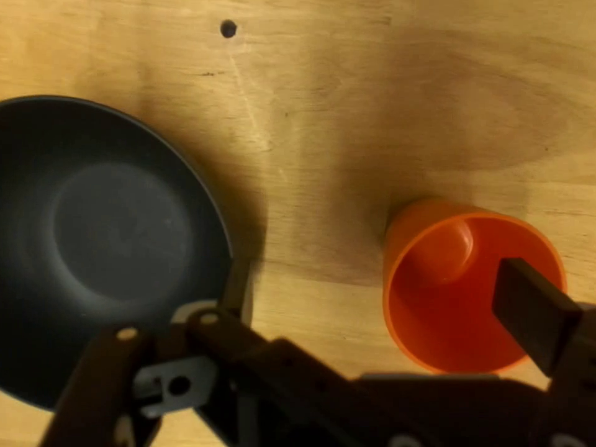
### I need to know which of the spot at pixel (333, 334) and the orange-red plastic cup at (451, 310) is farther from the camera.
The spot at pixel (333, 334).

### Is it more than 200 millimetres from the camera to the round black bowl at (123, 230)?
Yes.

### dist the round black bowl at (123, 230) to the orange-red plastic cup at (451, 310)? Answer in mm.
209 millimetres.

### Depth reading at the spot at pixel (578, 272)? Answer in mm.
280 millimetres.

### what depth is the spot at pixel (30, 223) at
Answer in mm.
287 millimetres.

